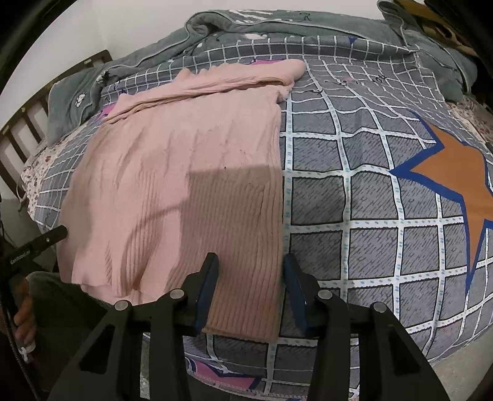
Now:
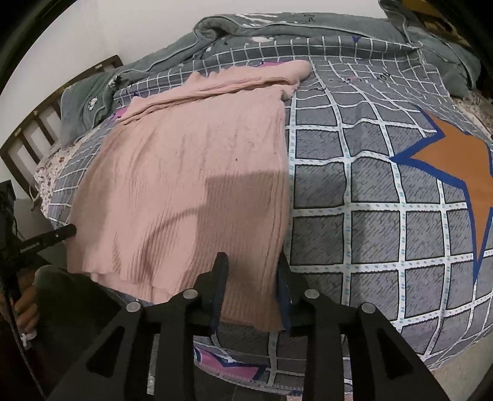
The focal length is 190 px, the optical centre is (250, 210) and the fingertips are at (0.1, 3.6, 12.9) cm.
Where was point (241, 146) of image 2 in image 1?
[232, 152]
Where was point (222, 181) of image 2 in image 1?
[209, 188]
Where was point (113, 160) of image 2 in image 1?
[100, 161]
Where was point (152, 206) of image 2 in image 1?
[139, 211]
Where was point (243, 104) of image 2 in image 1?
[235, 106]
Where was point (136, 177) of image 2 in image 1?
[122, 179]
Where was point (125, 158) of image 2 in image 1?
[112, 159]
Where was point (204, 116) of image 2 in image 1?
[194, 117]
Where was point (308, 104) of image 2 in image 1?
[305, 108]
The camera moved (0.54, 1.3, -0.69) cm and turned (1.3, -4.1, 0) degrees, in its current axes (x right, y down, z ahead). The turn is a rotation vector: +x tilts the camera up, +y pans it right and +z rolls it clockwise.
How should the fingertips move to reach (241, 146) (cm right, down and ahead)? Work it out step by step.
Same point in image 1: (232, 152)
Lens distortion: too large to triangulate
Depth ≈ 15.6 cm
Right of the camera ≈ -0.8 cm
Down from the camera ≈ -5.5 cm
Offset = (right, down, depth) - fingertips = (-0.8, -5.5, 15.6) - (0.1, 3.6, 12.9) = (-0.9, -9.1, 2.7) cm
Is that point where the fingertips would close? no
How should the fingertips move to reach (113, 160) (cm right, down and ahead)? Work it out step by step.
Same point in image 1: (100, 161)
Lens distortion: too large to triangulate
Depth ≈ 20.9 cm
Right of the camera ≈ -19.1 cm
Down from the camera ≈ -6.9 cm
Offset = (right, down, depth) - fingertips = (-19.1, -6.9, 20.9) - (0.1, 3.6, 12.9) = (-19.2, -10.5, 8.0) cm
Is that point where the fingertips would close? no
